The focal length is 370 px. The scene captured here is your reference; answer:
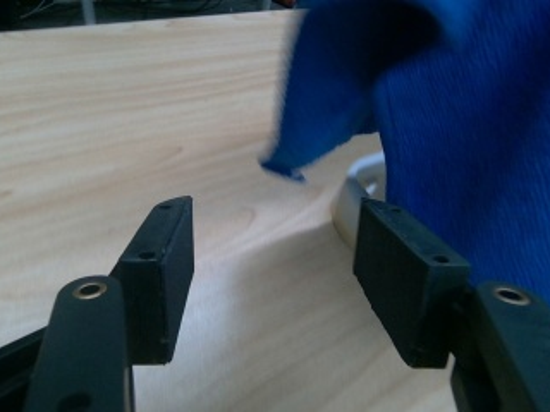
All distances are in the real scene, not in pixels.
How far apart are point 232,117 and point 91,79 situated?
109 mm

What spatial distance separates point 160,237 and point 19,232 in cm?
13.7

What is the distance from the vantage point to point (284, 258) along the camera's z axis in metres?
0.197

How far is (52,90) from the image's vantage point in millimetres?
246

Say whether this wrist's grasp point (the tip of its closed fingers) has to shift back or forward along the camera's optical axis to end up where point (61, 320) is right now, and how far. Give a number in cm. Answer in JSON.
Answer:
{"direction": "back", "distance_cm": 5.8}

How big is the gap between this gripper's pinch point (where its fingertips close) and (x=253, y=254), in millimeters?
83

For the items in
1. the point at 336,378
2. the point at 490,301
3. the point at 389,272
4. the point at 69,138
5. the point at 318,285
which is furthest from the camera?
the point at 69,138

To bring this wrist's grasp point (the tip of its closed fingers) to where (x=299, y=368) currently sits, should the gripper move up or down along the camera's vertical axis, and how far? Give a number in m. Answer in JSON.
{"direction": "down", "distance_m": 0.062}

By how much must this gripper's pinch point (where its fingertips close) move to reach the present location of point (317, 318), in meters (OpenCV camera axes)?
(0.021, 0.046, 0.065)

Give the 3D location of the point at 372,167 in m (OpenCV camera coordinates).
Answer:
(0.055, -0.022, 0.220)

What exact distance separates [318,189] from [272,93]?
10.5cm

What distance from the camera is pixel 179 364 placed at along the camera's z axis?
15.1 cm

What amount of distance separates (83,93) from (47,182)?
8.7 centimetres

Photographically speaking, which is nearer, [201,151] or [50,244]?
[50,244]

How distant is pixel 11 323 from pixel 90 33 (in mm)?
258

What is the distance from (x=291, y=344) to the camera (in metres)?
0.168

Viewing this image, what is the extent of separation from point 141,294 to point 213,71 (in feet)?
0.871

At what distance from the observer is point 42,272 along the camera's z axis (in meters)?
0.162

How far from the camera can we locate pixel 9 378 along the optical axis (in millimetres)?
57

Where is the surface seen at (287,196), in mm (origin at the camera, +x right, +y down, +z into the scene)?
(7, -6, 227)

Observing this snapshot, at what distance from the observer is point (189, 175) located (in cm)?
22.1

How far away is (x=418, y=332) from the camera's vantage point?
77mm

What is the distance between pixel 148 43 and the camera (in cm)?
31.2

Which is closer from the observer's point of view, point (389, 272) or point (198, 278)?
point (389, 272)

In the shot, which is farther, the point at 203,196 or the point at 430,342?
the point at 203,196

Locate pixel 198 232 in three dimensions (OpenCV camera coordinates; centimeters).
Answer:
(-4.1, 1.4, 19.6)

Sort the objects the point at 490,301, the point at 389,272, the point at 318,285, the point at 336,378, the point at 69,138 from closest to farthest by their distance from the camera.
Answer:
the point at 490,301
the point at 389,272
the point at 336,378
the point at 318,285
the point at 69,138
